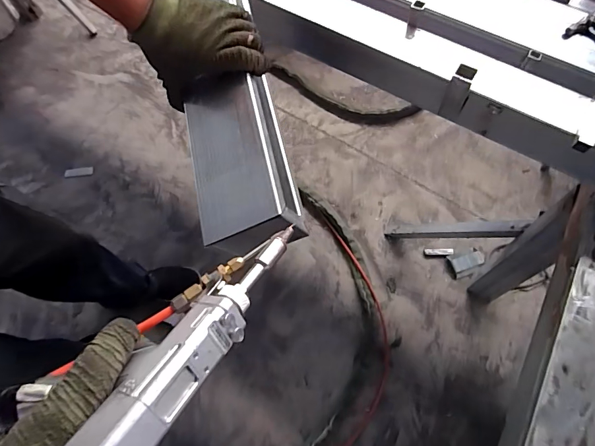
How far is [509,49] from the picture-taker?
675 mm

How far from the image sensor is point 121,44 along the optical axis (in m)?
1.635

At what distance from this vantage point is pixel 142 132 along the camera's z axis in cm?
145.1

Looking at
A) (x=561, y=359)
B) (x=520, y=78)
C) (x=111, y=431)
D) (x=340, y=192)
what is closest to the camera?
(x=111, y=431)

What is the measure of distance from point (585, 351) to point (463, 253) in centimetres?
72.0

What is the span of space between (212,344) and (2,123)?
1694 millimetres

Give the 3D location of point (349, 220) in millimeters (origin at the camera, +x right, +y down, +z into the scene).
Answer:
(176, -8, 1304)

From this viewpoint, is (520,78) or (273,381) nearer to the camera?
(520,78)

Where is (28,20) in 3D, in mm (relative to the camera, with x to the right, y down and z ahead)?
(-1188, -893, 1713)

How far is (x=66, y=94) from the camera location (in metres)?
1.558

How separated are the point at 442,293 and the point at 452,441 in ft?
1.307

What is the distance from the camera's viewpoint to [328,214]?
1285mm

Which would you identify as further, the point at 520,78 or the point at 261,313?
the point at 261,313

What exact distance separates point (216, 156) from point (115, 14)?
18.5 centimetres

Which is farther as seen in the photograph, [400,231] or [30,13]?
[30,13]

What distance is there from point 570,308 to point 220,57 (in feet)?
1.894

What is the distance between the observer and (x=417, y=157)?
139.1 cm

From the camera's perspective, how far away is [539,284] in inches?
45.76

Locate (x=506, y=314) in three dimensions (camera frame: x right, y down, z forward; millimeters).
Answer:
(627, 273, 1160)

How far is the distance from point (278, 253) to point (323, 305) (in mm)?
865

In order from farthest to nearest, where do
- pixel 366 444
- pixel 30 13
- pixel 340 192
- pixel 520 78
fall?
pixel 30 13
pixel 340 192
pixel 366 444
pixel 520 78

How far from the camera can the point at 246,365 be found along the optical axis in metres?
1.115

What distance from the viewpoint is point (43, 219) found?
69.4 centimetres
